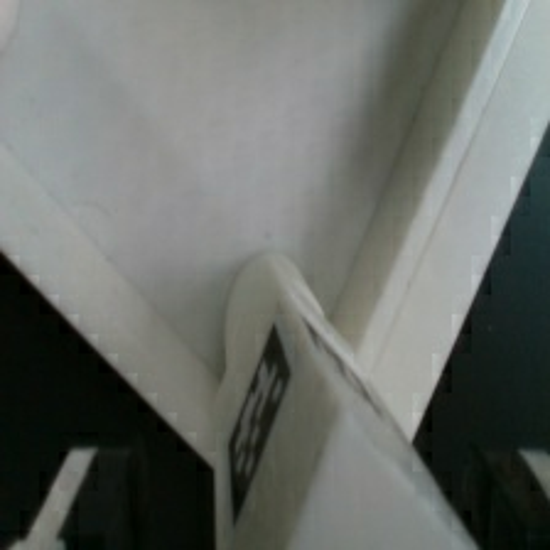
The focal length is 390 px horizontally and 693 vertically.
1. Need depth of the surface at <332, 175> from the camera. [centimeters] Round it. Spell it out.
Fourteen centimetres
2. What is the depth value of the surface at <376, 94> (centimeters)? Round it. Spell it out.
Fourteen centimetres
3. Range to the surface at <428, 256> (centimeters)? Round it. Spell it out.
Thirteen centimetres
4. How much is the distance from the surface at <376, 94> to the surface at <332, 175> (centimeters)? Round it. Spell it out.
Two centimetres
5. Depth of the surface at <354, 325> from the viewer (centimeters)? Round it. Spell it out.
Thirteen centimetres
6. Quick one: depth of the surface at <315, 114> (centimeters)? Round it. Spell it out.
Fourteen centimetres
7. Say how far the surface at <151, 109> is from the surface at <354, 325>. [centimeters] Round it. Spell it out.
Eight centimetres
8. Range to the surface at <116, 295> (centimeters)? Round it. Spell it out.
Twelve centimetres
